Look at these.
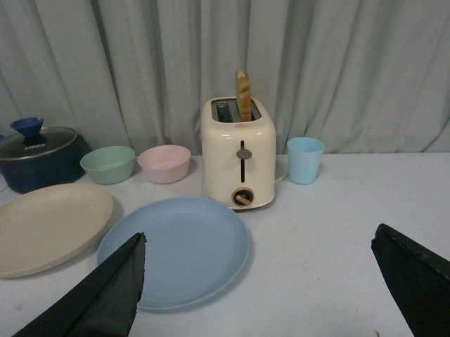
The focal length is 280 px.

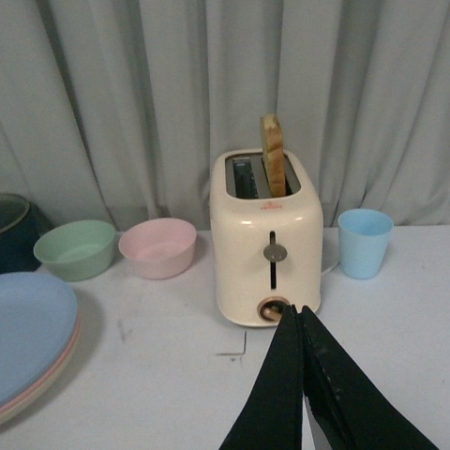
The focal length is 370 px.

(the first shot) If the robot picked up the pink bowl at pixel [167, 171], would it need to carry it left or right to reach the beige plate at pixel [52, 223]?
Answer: left
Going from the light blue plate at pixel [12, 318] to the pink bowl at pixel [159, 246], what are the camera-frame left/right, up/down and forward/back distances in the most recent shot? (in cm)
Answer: 15.7 to the right; 8.9 up; 14.0 forward
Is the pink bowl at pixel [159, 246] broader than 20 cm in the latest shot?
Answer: No.
